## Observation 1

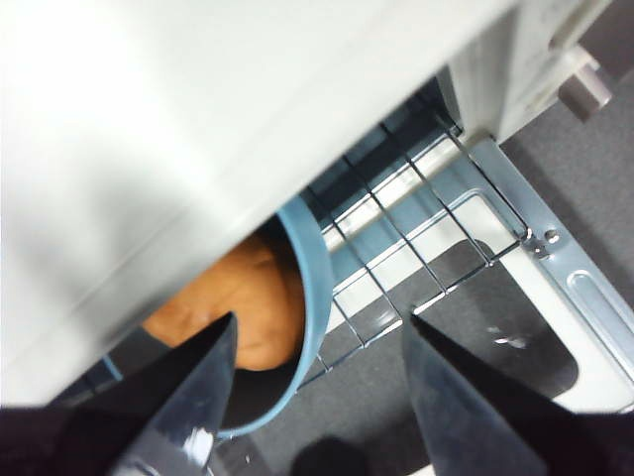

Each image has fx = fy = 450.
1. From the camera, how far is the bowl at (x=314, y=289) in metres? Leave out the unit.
0.152
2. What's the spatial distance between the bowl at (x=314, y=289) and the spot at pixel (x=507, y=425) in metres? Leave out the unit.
0.084
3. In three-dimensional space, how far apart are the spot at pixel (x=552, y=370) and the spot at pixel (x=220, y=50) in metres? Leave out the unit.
0.248
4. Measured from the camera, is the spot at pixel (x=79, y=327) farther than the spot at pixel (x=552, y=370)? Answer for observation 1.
No.
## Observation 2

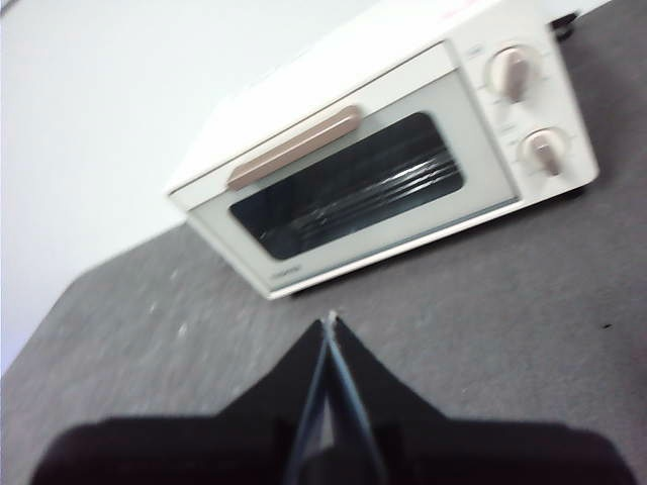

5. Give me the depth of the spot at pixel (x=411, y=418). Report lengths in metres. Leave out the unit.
0.079
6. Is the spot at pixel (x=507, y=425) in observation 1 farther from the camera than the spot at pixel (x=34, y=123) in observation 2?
No.
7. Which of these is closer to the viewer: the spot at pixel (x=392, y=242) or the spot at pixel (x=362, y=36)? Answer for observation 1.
spot at pixel (x=362, y=36)
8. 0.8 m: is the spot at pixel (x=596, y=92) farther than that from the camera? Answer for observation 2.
No.
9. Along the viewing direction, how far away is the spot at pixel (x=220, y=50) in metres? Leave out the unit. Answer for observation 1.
0.084
